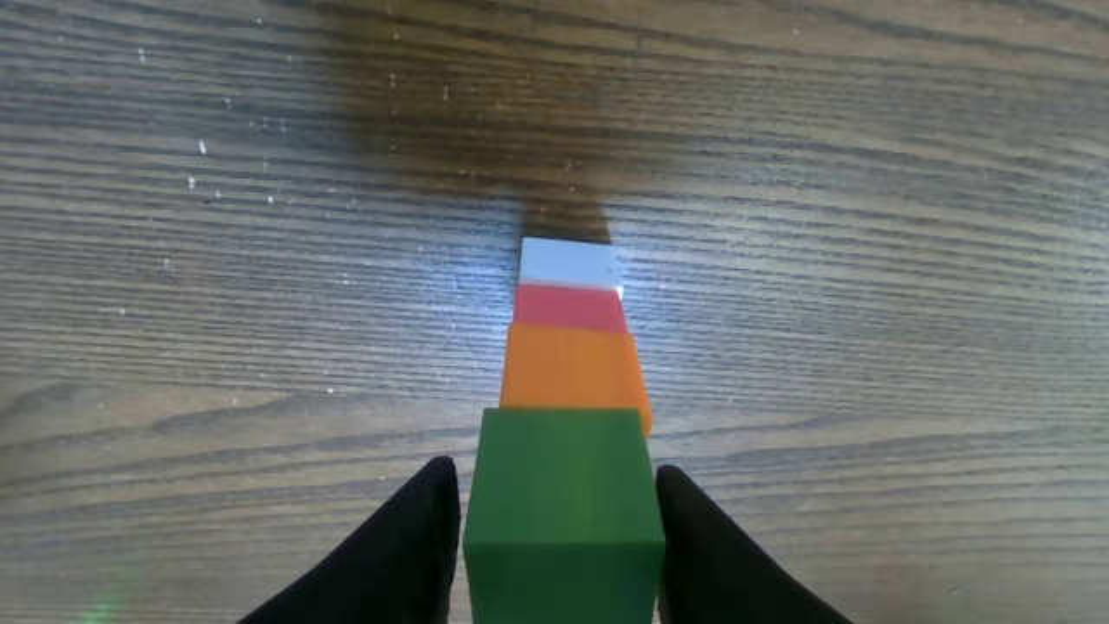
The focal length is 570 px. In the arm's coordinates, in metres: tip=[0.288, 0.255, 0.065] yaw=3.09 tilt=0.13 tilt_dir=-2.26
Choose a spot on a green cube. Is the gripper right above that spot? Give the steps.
Green cube: at (564, 531)
Where the gripper would land: (557, 486)
Gap right in the picture: about 0.001 m
Gap up in the picture: about 0.012 m, ignoring height (the point only appears below the landing spot because of the viewpoint)
Picture right, in the arm's axes = (cos(yaw), sin(yaw)) = (cos(3.09), sin(3.09)) = (-0.999, 0.052)
Picture up, in the arm's axes = (-sin(yaw), cos(yaw)) = (-0.052, -0.999)
Move = gap right * picture right + gap up * picture up = 0.001 * (-0.999, 0.052) + 0.012 * (-0.052, -0.999) = (-0.002, -0.012) m
Goal = tip + move = (0.288, 0.255) + (-0.002, -0.012) = (0.286, 0.243) m
Distance to move = sqrt((-0.002)^2 + (-0.012)^2) = 0.012 m
Lined up (within 0.02 m)? 0.012 < 0.02, so yes
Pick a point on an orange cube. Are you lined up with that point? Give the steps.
Orange cube: at (574, 373)
Where the gripper would land: (557, 486)
Gap right in the picture: about 0.003 m
Gap up in the picture: about 0.013 m
Picture right, in the arm's axes = (cos(yaw), sin(yaw)) = (cos(3.09), sin(3.09)) = (-0.999, 0.052)
Picture up, in the arm's axes = (-sin(yaw), cos(yaw)) = (-0.052, -0.999)
Move = gap right * picture right + gap up * picture up = 0.003 * (-0.999, 0.052) + 0.013 * (-0.052, -0.999) = (-0.004, -0.013) m
Goal = tip + move = (0.288, 0.255) + (-0.004, -0.013) = (0.284, 0.242) m
Distance to move = sqrt((-0.004)^2 + (-0.013)^2) = 0.014 m
Lined up (within 0.02 m)? 0.014 < 0.02, so yes
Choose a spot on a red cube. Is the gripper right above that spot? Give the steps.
Red cube: at (569, 307)
Where the gripper would land: (557, 486)
Gap right in the picture: about 0.003 m
Gap up in the picture: about 0.012 m
Picture right, in the arm's axes = (cos(yaw), sin(yaw)) = (cos(3.09), sin(3.09)) = (-0.999, 0.052)
Picture up, in the arm's axes = (-sin(yaw), cos(yaw)) = (-0.052, -0.999)
Move = gap right * picture right + gap up * picture up = 0.003 * (-0.999, 0.052) + 0.012 * (-0.052, -0.999) = (-0.004, -0.012) m
Goal = tip + move = (0.288, 0.255) + (-0.004, -0.012) = (0.284, 0.243) m
Distance to move = sqrt((-0.004)^2 + (-0.012)^2) = 0.013 m
Lined up (within 0.02 m)? 0.013 < 0.02, so yes
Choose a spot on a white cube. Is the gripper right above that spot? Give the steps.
White cube: at (569, 264)
Where the gripper would land: (557, 486)
Gap right in the picture: about 0.004 m
Gap up in the picture: about 0.012 m
Picture right, in the arm's axes = (cos(yaw), sin(yaw)) = (cos(3.09), sin(3.09)) = (-0.999, 0.052)
Picture up, in the arm's axes = (-sin(yaw), cos(yaw)) = (-0.052, -0.999)
Move = gap right * picture right + gap up * picture up = 0.004 * (-0.999, 0.052) + 0.012 * (-0.052, -0.999) = (-0.005, -0.012) m
Goal = tip + move = (0.288, 0.255) + (-0.005, -0.012) = (0.283, 0.243) m
Distance to move = sqrt((-0.005)^2 + (-0.012)^2) = 0.013 m
Lined up (within 0.02 m)? 0.013 < 0.02, so yes
